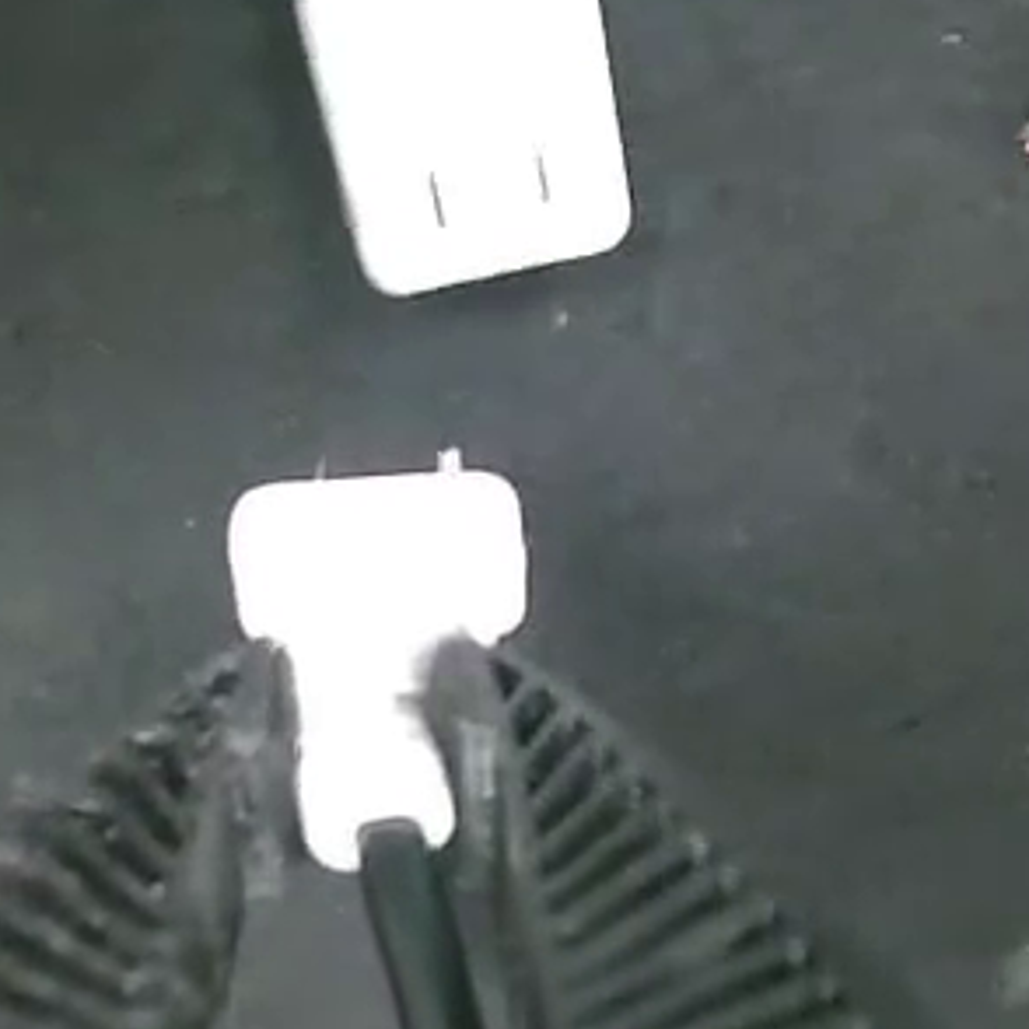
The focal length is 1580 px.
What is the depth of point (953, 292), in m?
0.20
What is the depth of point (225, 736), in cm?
11.9
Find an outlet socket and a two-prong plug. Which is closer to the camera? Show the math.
Outlet socket: pixel (453, 61), depth ≈ 16.8 cm
Two-prong plug: pixel (379, 572), depth ≈ 14.0 cm
Comparison: 14.0 < 16.8
Closer: two-prong plug
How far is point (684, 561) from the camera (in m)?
0.21
